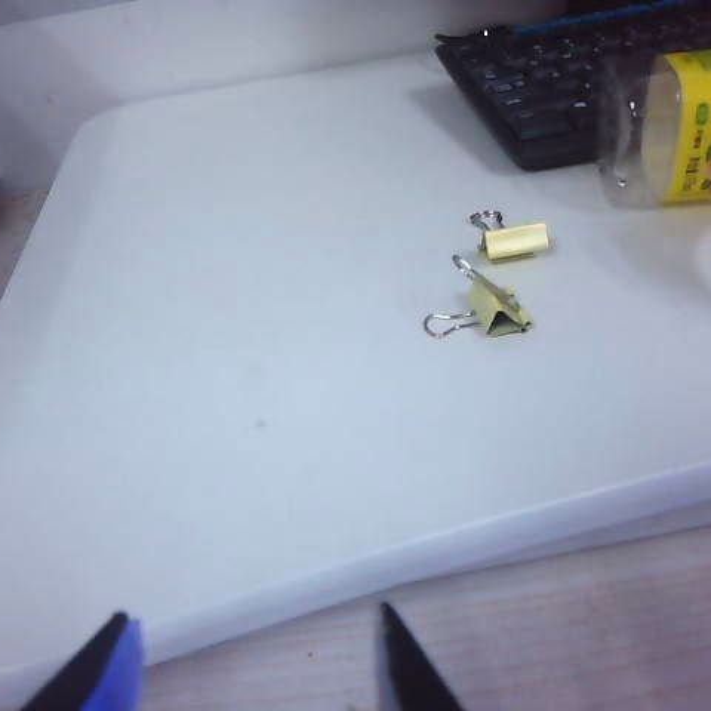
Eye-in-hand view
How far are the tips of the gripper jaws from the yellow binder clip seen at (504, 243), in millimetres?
224mm.
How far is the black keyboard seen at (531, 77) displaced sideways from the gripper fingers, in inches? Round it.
Right 5in.
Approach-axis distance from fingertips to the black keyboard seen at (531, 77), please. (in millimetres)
340mm.
